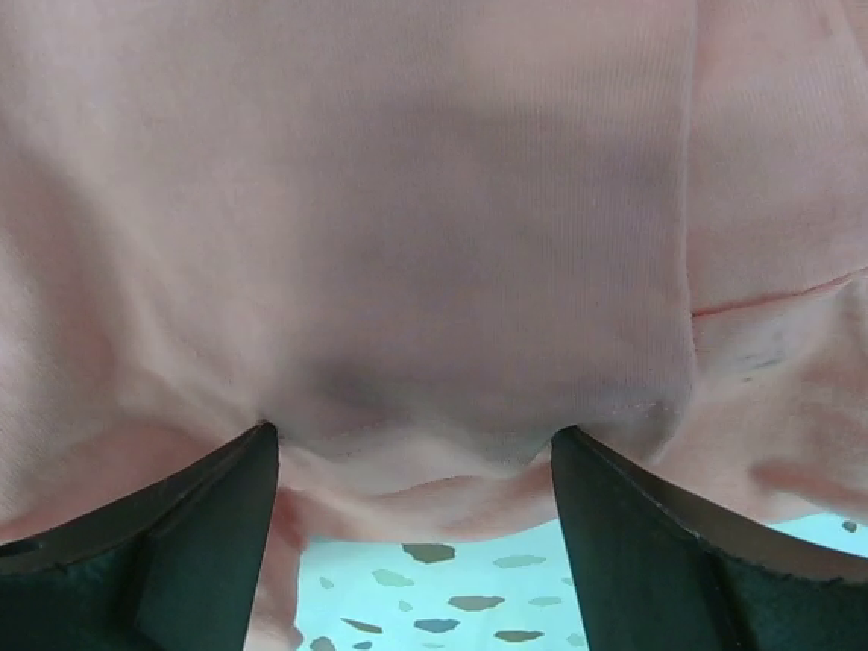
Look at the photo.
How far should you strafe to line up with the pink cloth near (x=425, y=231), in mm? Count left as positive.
-3
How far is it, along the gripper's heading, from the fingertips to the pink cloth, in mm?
9
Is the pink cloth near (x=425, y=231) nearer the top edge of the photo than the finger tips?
yes
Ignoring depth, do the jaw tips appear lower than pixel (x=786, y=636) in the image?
no
